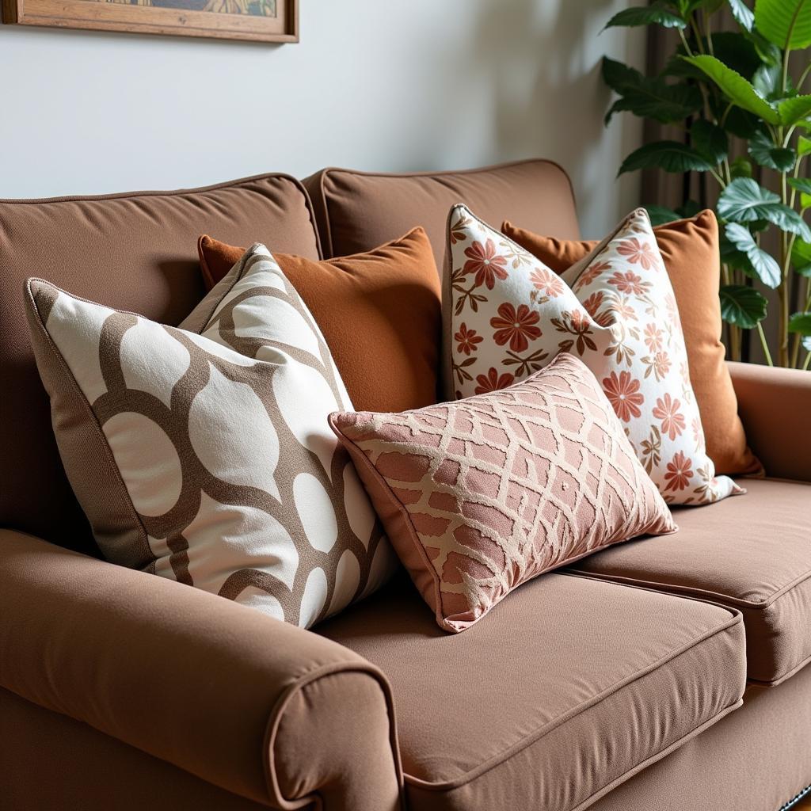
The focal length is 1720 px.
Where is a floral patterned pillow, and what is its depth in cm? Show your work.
Pixel: (588, 329)
Opposite edges: (447, 236), (742, 492)
Size in the image = sqrt((742 - 447)**2 + (492 - 236)**2) = 391 px
Actual size ~ 59.6 cm
Depth = focal length * actual size / size in the image = 1720 * 59.6 / 391 = 262.2 cm
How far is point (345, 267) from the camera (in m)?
2.559
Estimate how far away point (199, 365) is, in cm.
213.5
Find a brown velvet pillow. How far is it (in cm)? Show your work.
Pixel: (696, 325)
Opposite edges: (596, 241), (762, 468)
Size in the image = sqrt((762 - 596)**2 + (468 - 241)**2) = 281 px
Actual size ~ 47.2 cm
Depth = focal length * actual size / size in the image = 1720 * 47.2 / 281 = 288.9 cm
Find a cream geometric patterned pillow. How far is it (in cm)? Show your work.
Pixel: (211, 443)
Opposite edges: (39, 280), (358, 599)
Size in the image = sqrt((358 - 39)**2 + (599 - 280)**2) = 451 px
Actual size ~ 55.3 cm
Depth = focal length * actual size / size in the image = 1720 * 55.3 / 451 = 210.9 cm
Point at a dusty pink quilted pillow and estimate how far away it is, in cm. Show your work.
Pixel: (502, 485)
Opposite edges: (373, 502), (641, 466)
Size in the image = sqrt((641 - 373)**2 + (502 - 466)**2) = 270 px
Actual size ~ 35.1 cm
Depth = focal length * actual size / size in the image = 1720 * 35.1 / 270 = 223.6 cm
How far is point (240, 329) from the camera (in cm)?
223.8
